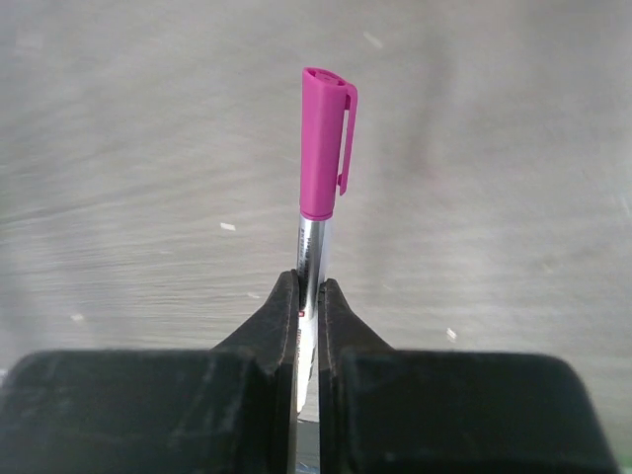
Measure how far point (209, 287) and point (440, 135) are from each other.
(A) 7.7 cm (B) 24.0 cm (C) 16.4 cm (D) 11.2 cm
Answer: B
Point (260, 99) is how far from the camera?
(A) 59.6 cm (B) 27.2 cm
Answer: B
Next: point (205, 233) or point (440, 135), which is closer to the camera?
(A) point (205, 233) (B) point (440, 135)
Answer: B
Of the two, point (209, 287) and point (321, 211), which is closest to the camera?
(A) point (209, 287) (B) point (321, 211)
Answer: B
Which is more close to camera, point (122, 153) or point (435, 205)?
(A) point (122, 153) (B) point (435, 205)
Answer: B
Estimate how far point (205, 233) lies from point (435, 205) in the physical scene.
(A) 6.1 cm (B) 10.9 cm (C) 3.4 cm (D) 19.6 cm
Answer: D
